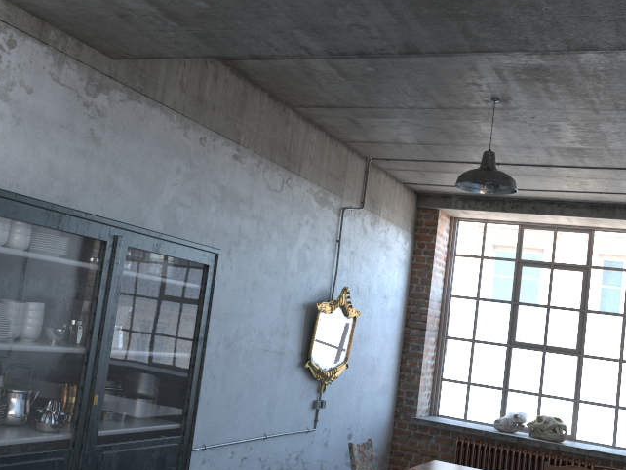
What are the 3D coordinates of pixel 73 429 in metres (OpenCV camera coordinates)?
(-1.31, 1.07, 4.69)

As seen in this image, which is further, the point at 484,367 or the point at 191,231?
the point at 484,367

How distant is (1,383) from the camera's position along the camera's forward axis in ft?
13.6

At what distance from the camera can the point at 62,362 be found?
4565 millimetres

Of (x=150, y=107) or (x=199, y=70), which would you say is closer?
(x=150, y=107)

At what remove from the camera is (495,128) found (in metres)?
8.14

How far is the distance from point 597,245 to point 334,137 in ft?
15.5

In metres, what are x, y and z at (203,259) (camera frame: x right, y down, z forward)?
(-0.74, 0.17, 5.79)

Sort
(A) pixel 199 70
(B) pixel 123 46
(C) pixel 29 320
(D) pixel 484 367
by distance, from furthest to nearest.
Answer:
1. (D) pixel 484 367
2. (A) pixel 199 70
3. (B) pixel 123 46
4. (C) pixel 29 320

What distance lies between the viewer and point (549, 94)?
6887mm

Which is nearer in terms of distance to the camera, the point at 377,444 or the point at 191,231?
the point at 191,231

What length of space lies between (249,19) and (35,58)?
1.35 meters

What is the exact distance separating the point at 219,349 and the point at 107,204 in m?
2.07

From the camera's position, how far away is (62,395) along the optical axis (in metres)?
4.59

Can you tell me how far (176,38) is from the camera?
5.05 m

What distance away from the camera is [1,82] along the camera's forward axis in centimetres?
474

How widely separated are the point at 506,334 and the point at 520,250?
3.97 ft

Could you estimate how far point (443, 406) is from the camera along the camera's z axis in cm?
1256

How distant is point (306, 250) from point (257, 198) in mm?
1264

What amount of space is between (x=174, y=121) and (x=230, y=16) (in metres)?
1.95

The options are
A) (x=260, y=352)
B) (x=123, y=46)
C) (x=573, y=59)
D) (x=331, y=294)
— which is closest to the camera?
(x=123, y=46)

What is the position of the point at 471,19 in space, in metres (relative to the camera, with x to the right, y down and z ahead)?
(0.77, -1.05, 4.22)

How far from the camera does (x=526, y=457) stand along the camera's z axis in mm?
11097
